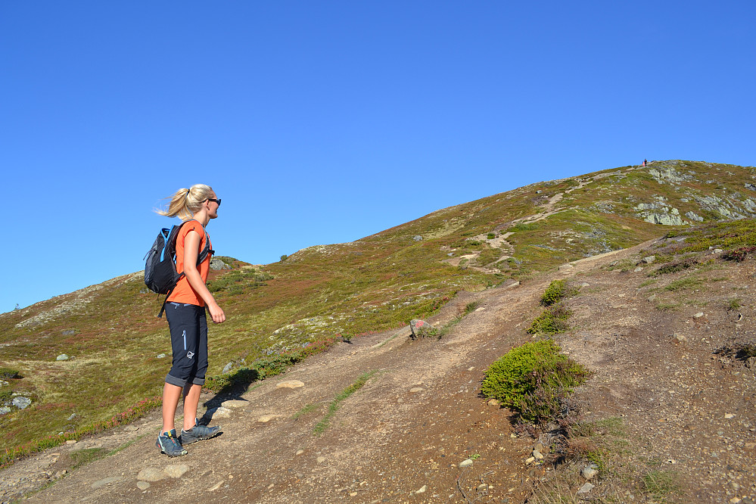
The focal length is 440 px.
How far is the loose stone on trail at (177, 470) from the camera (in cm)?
648.2
